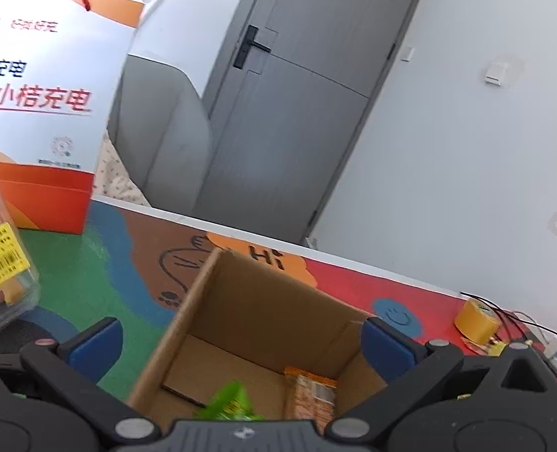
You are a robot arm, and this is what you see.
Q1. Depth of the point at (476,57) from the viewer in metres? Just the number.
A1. 1.22

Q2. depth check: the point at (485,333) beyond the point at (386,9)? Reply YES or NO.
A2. NO

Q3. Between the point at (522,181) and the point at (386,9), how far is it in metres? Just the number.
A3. 1.28

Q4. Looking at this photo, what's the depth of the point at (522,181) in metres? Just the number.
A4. 0.94

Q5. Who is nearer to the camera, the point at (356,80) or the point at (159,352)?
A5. point at (159,352)

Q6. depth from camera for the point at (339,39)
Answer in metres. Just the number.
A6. 1.74

